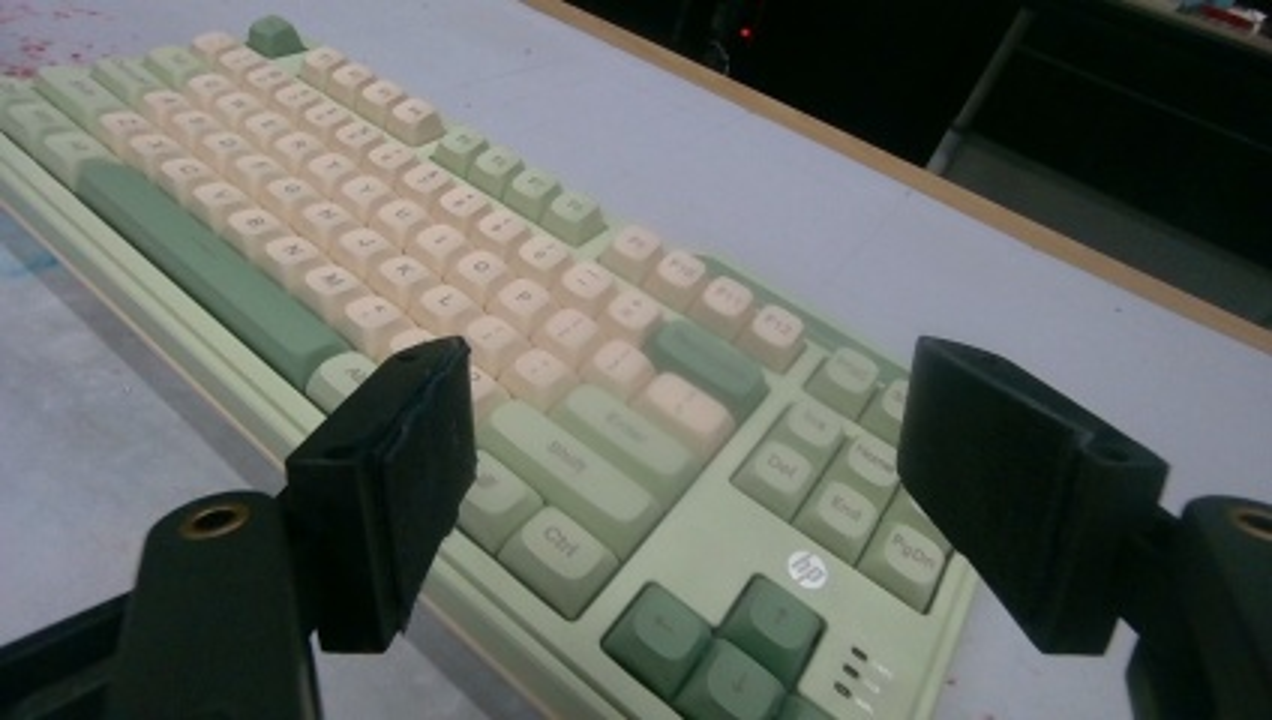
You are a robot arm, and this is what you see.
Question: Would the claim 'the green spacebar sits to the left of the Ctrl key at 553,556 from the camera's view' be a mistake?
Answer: no

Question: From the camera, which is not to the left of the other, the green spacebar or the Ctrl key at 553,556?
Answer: the Ctrl key

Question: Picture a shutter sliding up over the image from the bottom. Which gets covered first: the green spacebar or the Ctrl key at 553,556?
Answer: the Ctrl key

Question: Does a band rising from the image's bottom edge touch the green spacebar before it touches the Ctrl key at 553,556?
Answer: no

